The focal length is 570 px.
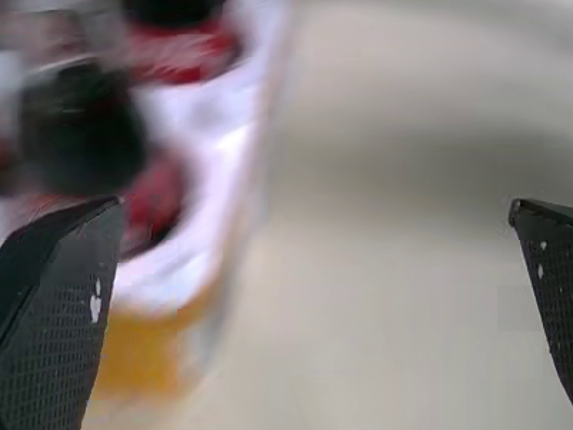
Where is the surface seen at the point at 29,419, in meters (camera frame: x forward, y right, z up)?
(0.064, -0.029, -0.023)

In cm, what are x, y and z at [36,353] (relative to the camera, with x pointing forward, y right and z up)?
(6.5, -2.9, -1.6)

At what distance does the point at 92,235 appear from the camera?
85mm

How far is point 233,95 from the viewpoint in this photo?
221mm

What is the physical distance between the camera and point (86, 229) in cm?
8.2

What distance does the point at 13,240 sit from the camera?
7.5 cm

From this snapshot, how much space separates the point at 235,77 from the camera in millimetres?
228

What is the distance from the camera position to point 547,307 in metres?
0.10

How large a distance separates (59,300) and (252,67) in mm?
177

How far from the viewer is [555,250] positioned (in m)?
0.09

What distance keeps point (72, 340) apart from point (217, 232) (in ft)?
0.34

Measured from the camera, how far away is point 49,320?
0.225 feet

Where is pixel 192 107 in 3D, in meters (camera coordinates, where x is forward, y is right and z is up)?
(0.215, -0.036, 0.041)

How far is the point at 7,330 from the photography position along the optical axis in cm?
6.0

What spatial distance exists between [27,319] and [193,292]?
99mm

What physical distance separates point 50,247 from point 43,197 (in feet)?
0.31
